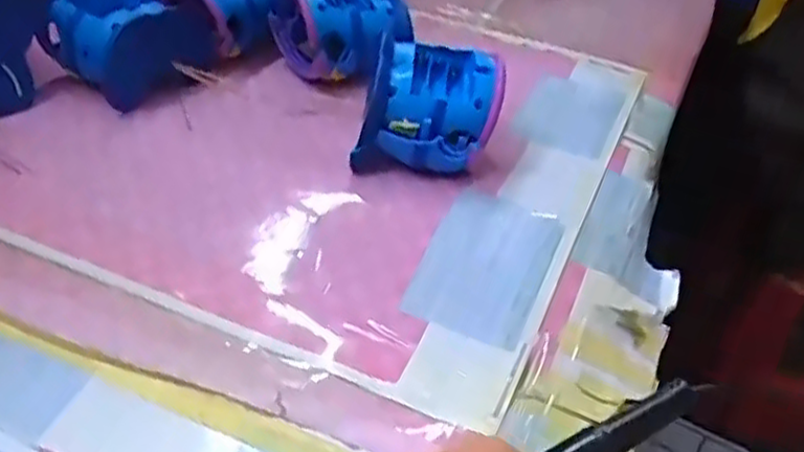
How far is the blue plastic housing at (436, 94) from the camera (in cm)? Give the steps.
Edge pixels: (351, 168), (501, 61)
True size: about 12.0 cm
Size in pixels = sqrt((501 - 351)^2 + (168 - 61)^2) = 184 px
Focal length: about 790 px
Distance = focal length * true size / size in pixels = 790 * 12.0 / 184 = 51.5 cm
